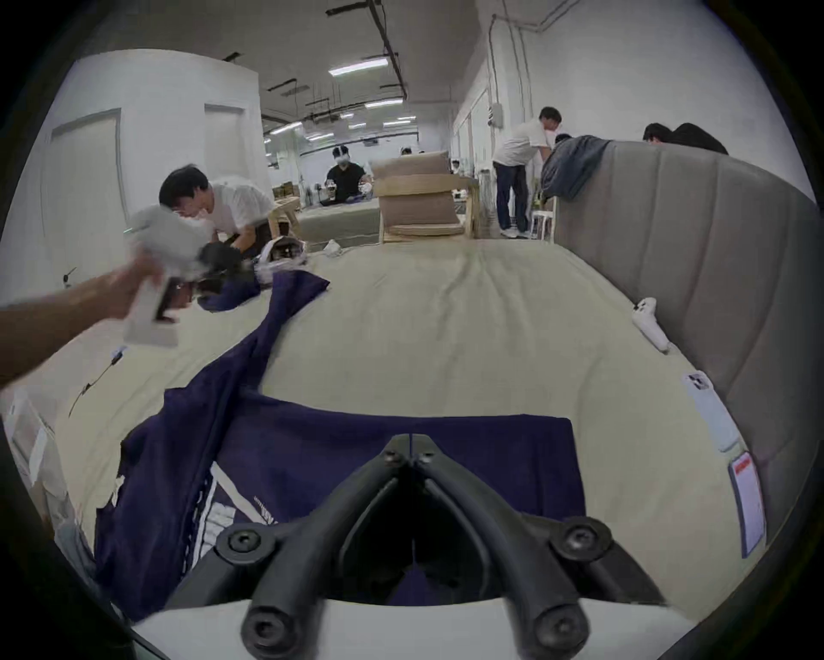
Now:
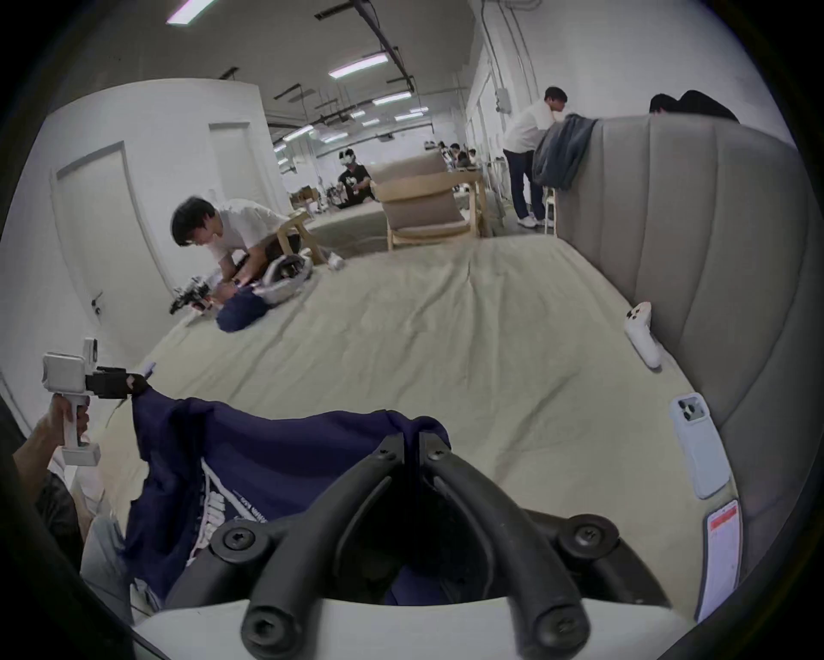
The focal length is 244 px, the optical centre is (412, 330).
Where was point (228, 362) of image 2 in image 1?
[216, 341]
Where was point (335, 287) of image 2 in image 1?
[337, 272]
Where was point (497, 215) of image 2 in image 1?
[484, 223]
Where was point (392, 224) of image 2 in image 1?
[386, 220]
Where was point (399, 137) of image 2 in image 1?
[384, 143]
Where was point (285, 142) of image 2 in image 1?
[271, 136]
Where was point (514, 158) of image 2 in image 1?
[504, 170]
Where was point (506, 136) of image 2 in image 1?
[496, 149]
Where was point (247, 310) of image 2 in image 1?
[238, 289]
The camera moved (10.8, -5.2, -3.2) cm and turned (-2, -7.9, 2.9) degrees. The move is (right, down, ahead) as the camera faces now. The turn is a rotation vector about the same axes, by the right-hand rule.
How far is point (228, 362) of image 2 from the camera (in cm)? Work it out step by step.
Match in image 1: (216, 341)
Lens distortion: too large to triangulate
Estimated depth: about 50.4 cm
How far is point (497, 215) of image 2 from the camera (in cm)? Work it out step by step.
Match in image 1: (484, 223)
Lens distortion: too large to triangulate
Estimated depth: about 164.3 cm
